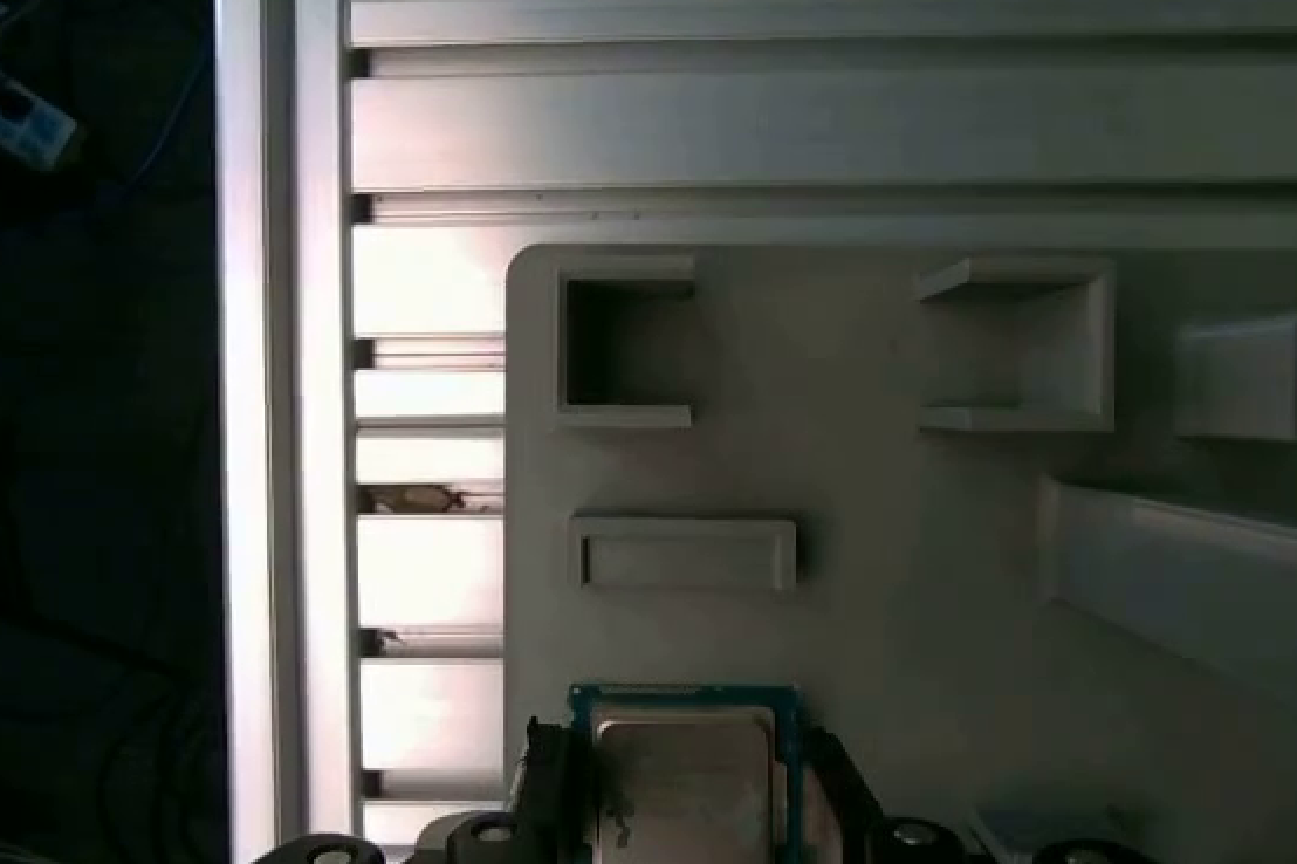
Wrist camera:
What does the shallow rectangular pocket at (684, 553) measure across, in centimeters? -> 1.8 cm
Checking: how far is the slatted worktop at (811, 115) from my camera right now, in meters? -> 0.249 m or so.
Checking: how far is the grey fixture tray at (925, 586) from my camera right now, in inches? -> Approximately 9.6 in.
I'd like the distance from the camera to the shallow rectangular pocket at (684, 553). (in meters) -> Roughly 0.236 m from the viewpoint.
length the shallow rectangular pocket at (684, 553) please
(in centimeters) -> I'd say 5.8 cm.
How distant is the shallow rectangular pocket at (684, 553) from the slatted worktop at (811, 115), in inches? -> That's roughly 4.8 in.
